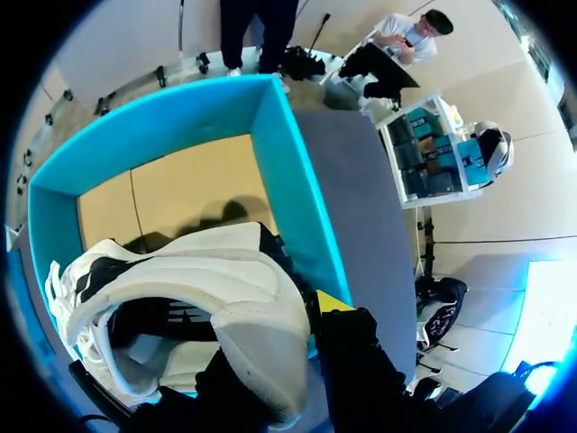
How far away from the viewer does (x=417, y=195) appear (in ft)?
4.26

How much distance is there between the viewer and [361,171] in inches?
15.09

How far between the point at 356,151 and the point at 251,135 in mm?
227

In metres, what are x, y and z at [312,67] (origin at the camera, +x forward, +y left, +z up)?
(1.166, -0.088, 1.256)

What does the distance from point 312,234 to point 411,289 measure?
1.380 feet

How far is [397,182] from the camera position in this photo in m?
1.45

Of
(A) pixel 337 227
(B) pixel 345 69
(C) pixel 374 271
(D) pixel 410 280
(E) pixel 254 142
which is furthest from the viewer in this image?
(B) pixel 345 69

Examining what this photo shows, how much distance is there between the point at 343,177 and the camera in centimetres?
36.2

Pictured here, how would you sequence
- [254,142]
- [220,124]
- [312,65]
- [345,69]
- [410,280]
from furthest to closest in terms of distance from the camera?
[312,65], [345,69], [410,280], [254,142], [220,124]

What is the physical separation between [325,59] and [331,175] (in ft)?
5.83

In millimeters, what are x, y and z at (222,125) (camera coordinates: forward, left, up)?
(226, 111, 134)

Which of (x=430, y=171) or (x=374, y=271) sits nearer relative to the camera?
(x=374, y=271)

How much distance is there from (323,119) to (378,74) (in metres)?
1.08

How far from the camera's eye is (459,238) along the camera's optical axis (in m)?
1.33

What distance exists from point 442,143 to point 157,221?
1556 mm

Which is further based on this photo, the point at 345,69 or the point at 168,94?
the point at 345,69

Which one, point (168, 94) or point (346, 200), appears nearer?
point (168, 94)

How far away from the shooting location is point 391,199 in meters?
0.42

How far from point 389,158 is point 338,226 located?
1457 millimetres

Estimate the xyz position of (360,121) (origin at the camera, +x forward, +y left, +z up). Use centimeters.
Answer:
(39.9, -14.2, 24.3)

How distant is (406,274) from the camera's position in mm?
429

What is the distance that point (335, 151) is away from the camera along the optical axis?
35.9cm

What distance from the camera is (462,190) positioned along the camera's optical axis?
3.096 feet
